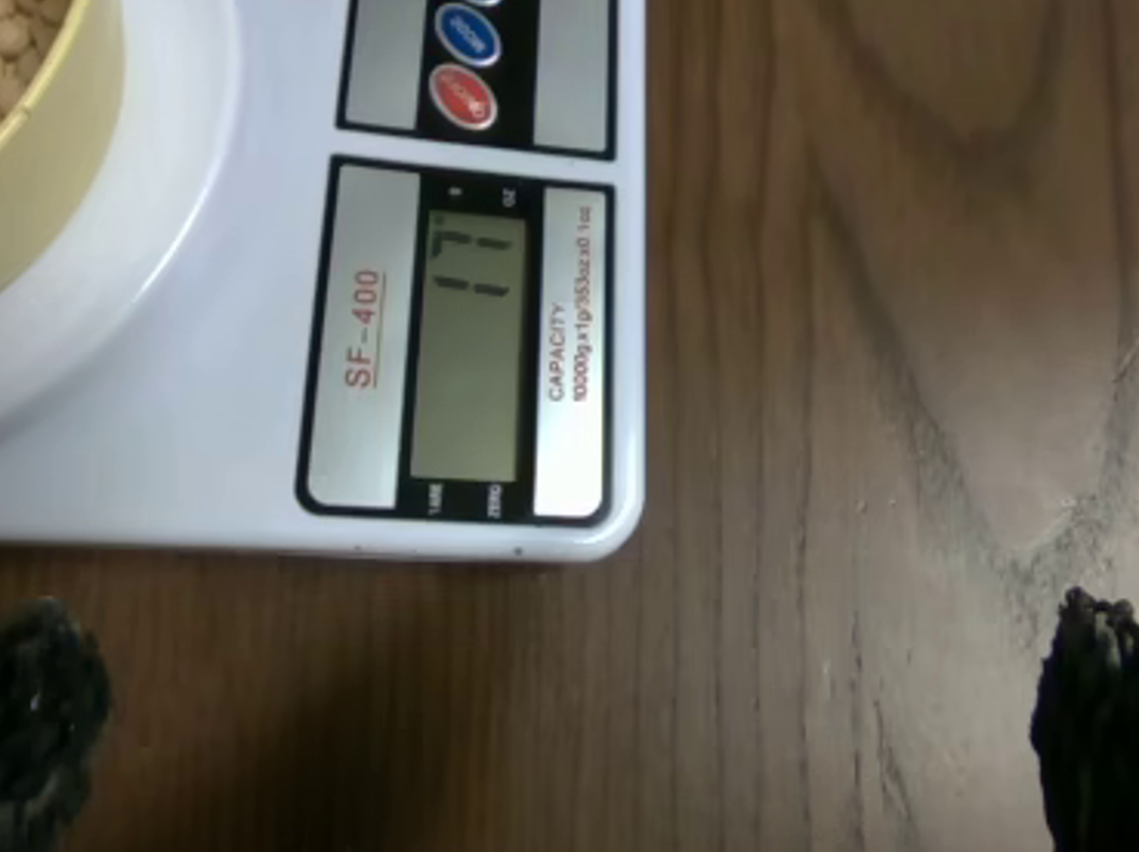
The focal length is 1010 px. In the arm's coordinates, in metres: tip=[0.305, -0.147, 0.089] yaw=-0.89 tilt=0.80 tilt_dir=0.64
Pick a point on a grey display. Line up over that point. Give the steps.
Grey display: at (473, 242)
Spot straight below the gripper: (546, 672)
Offset right in the picture ~ -0.017 m
Offset up in the picture ~ 0.078 m
Picture right, in the arm's axes = (cos(yaw), sin(yaw)) = (cos(-0.89), sin(-0.89)) = (0.629, -0.777)
Picture up, in the arm's axes = (-sin(yaw), cos(yaw)) = (0.777, 0.629)
Move = offset right * picture right + offset up * picture up = -0.017 * (0.629, -0.777) + 0.078 * (0.777, 0.629) = (0.050, 0.062) m
Target = tip + move = (0.305, -0.147) + (0.050, 0.062) = (0.355, -0.085) m
Distance to move = sqrt(0.050**2 + 0.062**2) = 0.080 m
Lined up before moving (within 0.02 m)? 0.080 >= 0.02, so no
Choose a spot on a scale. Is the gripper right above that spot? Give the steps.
Scale: at (304, 359)
Spot straight below the gripper: (546, 672)
Offset right in the picture ~ -0.045 m
Offset up in the picture ~ 0.052 m
Picture right, in the arm's axes = (cos(yaw), sin(yaw)) = (cos(-0.89), sin(-0.89)) = (0.629, -0.777)
Picture up, in the arm's axes = (-sin(yaw), cos(yaw)) = (0.777, 0.629)
Move = offset right * picture right + offset up * picture up = -0.045 * (0.629, -0.777) + 0.052 * (0.777, 0.629) = (0.012, 0.068) m
Target = tip + move = (0.305, -0.147) + (0.012, 0.068) = (0.317, -0.079) m
Distance to move = sqrt(0.012**2 + 0.068**2) = 0.069 m
Lined up (within 0.02 m)? 0.069 >= 0.02, so no
